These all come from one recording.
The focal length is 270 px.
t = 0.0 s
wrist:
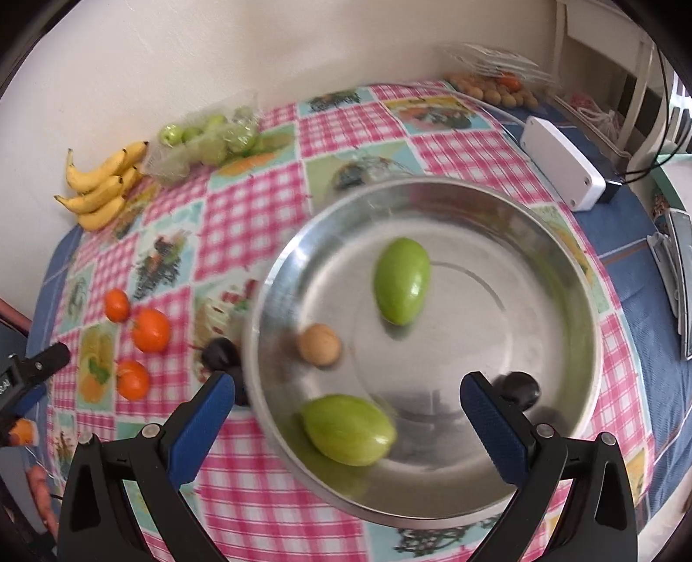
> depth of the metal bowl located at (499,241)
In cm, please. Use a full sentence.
The depth of the metal bowl located at (499,241) is 18.5 cm.
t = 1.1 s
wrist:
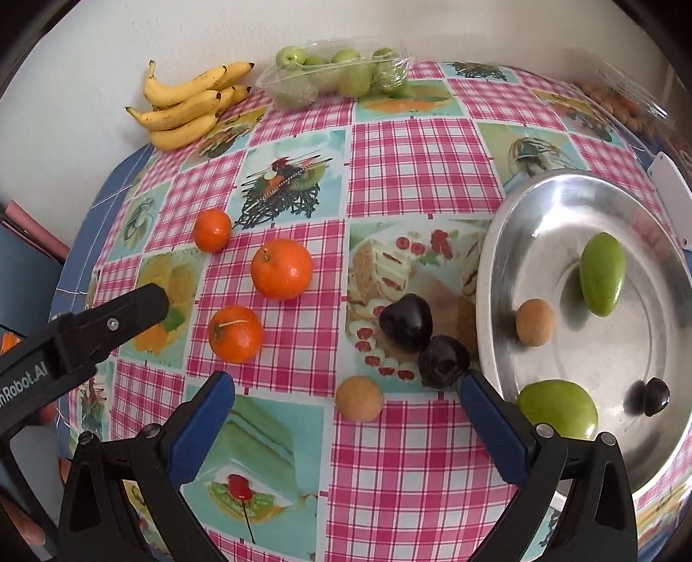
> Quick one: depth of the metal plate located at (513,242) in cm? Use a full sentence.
The distance between the lens and the metal plate located at (513,242) is 14.2 cm.
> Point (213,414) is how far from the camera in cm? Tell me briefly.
Along the camera's viewing axis, point (213,414) is 8.1 cm out.
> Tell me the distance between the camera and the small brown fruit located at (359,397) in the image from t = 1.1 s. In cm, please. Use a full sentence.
Along the camera's viewing axis, the small brown fruit located at (359,397) in the image from t = 1.1 s is 12.6 cm out.
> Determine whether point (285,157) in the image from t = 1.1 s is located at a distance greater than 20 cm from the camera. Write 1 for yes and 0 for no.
1
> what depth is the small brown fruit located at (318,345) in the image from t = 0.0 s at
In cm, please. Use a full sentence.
The estimated depth of the small brown fruit located at (318,345) in the image from t = 0.0 s from the camera is 16.0 cm.
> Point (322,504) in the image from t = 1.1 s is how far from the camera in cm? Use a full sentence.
The depth of point (322,504) in the image from t = 1.1 s is 11.8 cm.
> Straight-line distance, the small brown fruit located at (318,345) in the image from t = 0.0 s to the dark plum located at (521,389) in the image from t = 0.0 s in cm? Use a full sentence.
The 3D distance between the small brown fruit located at (318,345) in the image from t = 0.0 s and the dark plum located at (521,389) in the image from t = 0.0 s comes to 12.8 cm.
